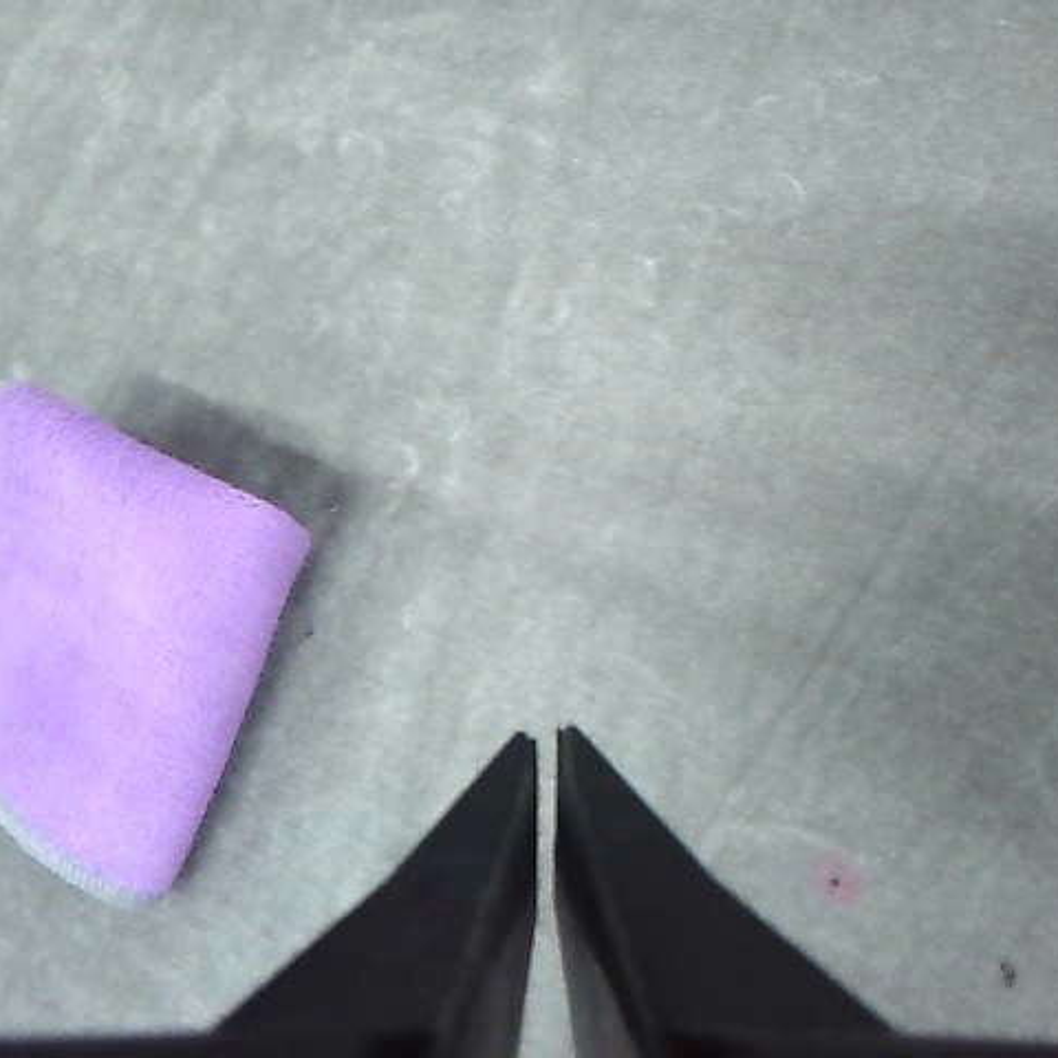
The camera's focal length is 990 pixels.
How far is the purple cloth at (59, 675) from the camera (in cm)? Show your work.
Actual span ≈ 10.7 cm
Opposite edges: (3, 823), (147, 449)
Span in pixels = sqrt((147 - 3)^2 + (823 - 449)^2) = 401 px
Depth = focal length * actual span / span in pixels = 990 * 10.7 / 401 = 26.4 cm
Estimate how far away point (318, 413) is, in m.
0.31
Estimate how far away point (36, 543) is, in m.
0.29
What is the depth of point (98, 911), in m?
0.29
